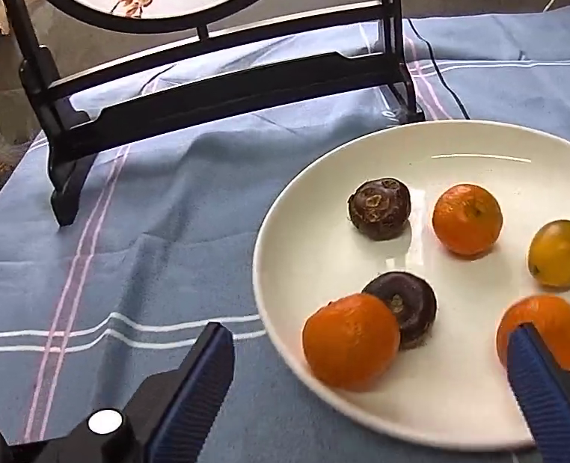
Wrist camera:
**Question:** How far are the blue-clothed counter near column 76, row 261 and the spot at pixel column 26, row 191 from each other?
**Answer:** 165mm

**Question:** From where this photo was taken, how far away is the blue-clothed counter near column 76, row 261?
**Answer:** 354mm

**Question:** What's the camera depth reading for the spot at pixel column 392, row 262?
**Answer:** 280mm

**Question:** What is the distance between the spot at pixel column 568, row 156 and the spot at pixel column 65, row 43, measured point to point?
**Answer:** 1191mm

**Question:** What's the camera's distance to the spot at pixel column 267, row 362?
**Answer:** 255mm

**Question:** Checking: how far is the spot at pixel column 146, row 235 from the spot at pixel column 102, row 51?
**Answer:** 948mm

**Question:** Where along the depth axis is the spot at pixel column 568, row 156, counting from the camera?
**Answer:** 286mm

